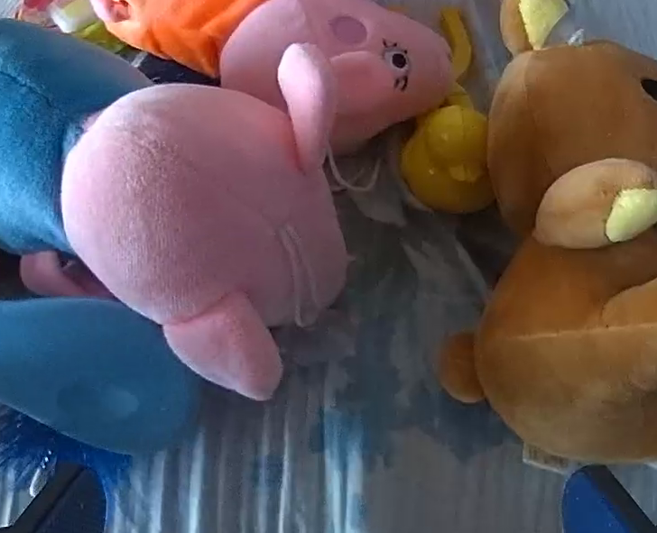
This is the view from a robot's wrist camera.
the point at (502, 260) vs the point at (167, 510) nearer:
the point at (167, 510)
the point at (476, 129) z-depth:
23.0 cm
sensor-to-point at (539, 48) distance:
19.9 cm
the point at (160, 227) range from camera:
14.6 cm
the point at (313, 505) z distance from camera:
18.9 cm
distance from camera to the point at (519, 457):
19.6 cm
